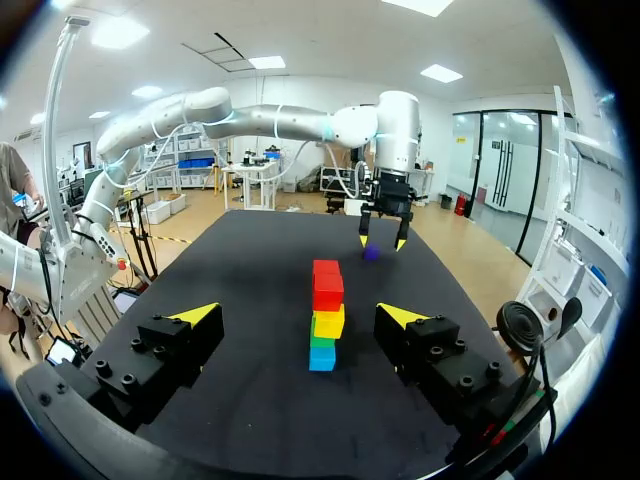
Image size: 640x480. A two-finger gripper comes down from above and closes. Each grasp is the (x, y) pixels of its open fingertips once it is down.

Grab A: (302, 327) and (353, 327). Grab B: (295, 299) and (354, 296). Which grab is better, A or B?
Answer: B

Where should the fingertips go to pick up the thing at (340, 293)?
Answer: [[303, 296], [347, 297]]

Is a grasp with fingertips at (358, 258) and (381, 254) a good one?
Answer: Yes

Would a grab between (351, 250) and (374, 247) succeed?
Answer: No

